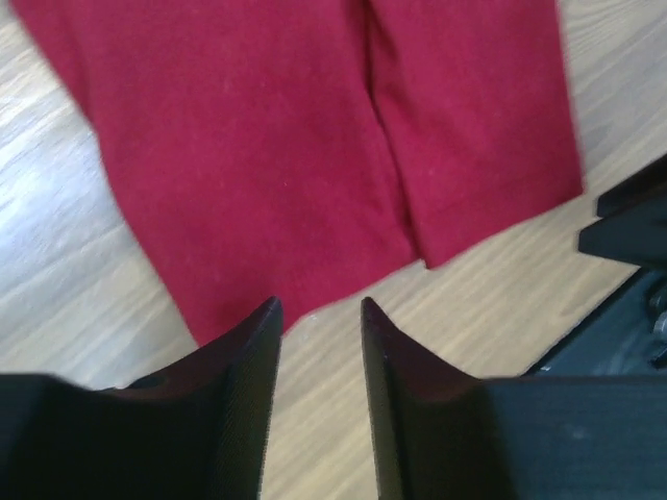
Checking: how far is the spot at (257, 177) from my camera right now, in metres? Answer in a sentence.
In this image, the depth of the spot at (257, 177) is roughly 0.178 m.
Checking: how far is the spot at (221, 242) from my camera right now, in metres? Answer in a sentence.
In this image, the depth of the spot at (221, 242) is roughly 0.178 m.
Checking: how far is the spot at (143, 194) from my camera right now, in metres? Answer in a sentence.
In this image, the depth of the spot at (143, 194) is roughly 0.162 m.
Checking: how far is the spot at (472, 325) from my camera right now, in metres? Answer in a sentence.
In this image, the depth of the spot at (472, 325) is roughly 0.253 m.
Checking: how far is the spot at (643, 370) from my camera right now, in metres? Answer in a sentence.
In this image, the depth of the spot at (643, 370) is roughly 0.328 m.
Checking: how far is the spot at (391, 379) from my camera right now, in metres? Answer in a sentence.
In this image, the depth of the spot at (391, 379) is roughly 0.077 m.
